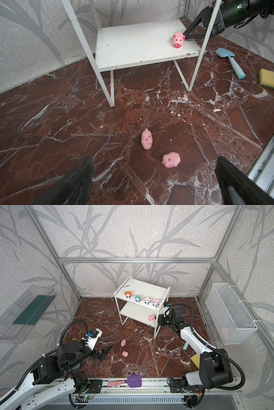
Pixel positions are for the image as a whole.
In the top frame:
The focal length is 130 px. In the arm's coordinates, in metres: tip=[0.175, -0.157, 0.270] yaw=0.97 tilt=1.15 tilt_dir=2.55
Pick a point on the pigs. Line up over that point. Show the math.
Pigs: pixel (178, 41)
Going straight down, the gripper lands at: (154, 190)
Gap right in the image ≈ 0.067 m
Gap up in the image ≈ 0.299 m
Image right, in the arm's axes = (cos(yaw), sin(yaw)) = (cos(0.97), sin(0.97)) = (0.565, 0.825)
Image up, in the arm's axes = (-sin(yaw), cos(yaw)) = (-0.825, 0.565)
Move = gap right × image right + gap up × image up = 0.067 × (0.565, 0.825) + 0.299 × (-0.825, 0.565) = (-0.209, 0.224) m
Target = tip + move = (0.175, -0.157) + (-0.209, 0.224) = (-0.034, 0.067) m
Distance to move = √((-0.209)² + 0.224²) = 0.306 m
Lined up already (within 0.02 m)? 0.306 ≥ 0.02, so no
